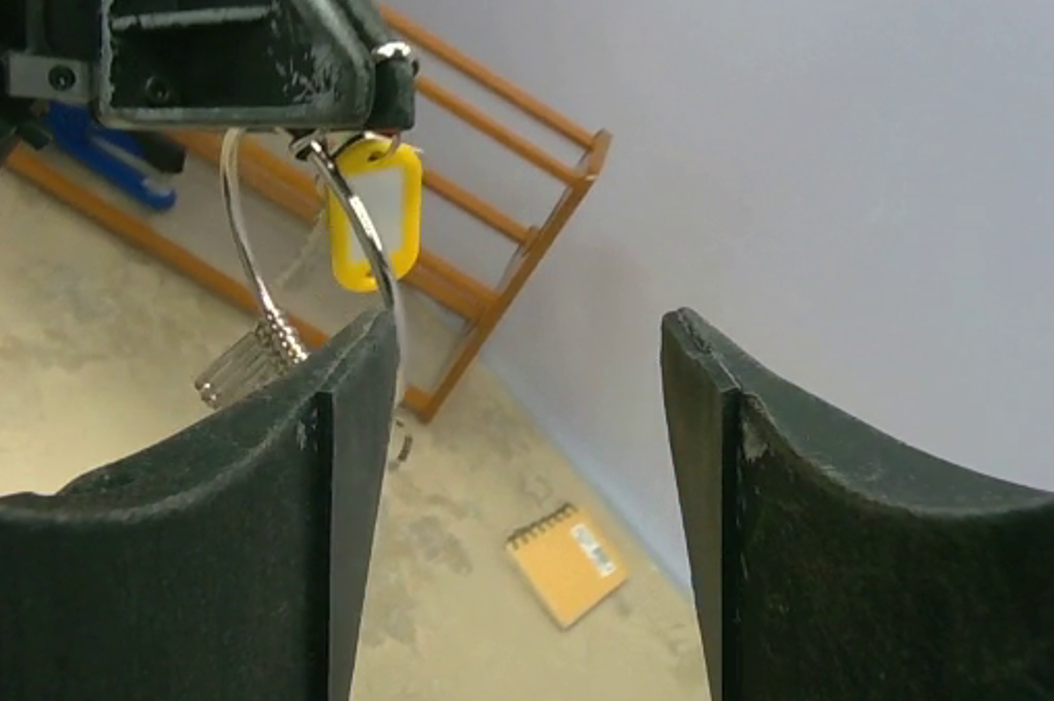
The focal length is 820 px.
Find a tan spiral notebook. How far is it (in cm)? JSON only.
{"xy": [565, 556], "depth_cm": 71.2}
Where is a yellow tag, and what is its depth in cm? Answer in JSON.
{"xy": [384, 175], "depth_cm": 17.5}
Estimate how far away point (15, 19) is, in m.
0.247
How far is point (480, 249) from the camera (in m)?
0.773
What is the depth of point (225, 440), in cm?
8.6
